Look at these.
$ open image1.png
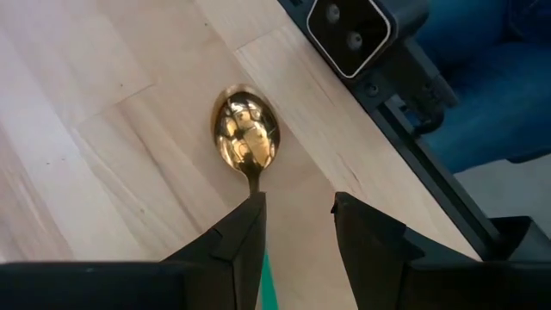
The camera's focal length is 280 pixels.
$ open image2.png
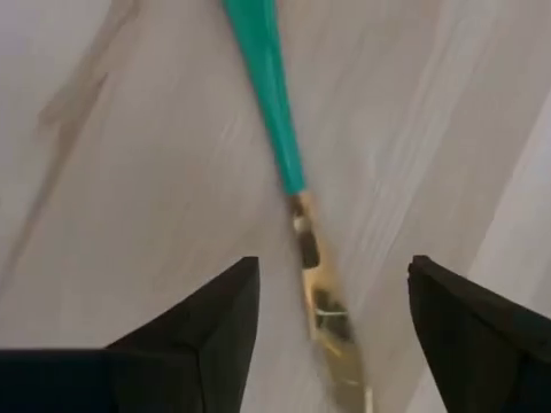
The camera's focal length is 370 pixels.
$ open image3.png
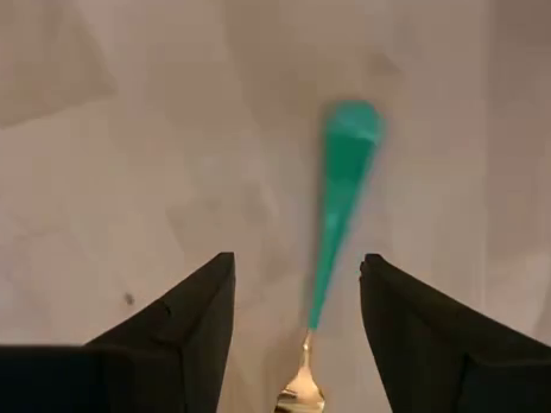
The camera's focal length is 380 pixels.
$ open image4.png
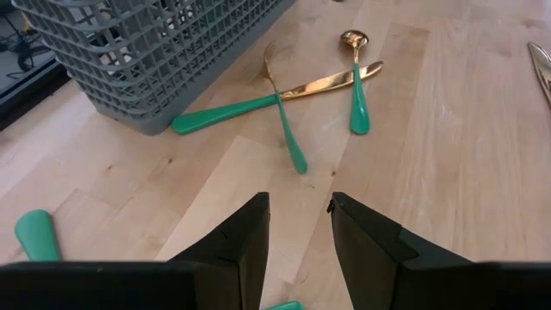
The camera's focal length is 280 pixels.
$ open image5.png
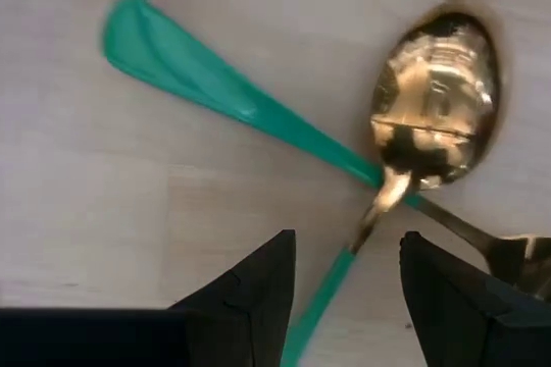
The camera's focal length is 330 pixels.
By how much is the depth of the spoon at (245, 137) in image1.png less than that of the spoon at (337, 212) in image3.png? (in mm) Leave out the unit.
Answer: 33
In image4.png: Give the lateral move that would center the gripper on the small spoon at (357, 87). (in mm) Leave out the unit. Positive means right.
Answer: 70
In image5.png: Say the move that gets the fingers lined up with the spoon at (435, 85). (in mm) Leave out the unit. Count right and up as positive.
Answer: 24, 49
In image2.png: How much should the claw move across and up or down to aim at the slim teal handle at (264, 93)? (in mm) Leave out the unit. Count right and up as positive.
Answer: -23, 47
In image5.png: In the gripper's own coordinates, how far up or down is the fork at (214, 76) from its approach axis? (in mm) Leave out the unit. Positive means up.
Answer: 52
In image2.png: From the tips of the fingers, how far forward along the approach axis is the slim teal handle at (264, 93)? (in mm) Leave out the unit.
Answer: 58
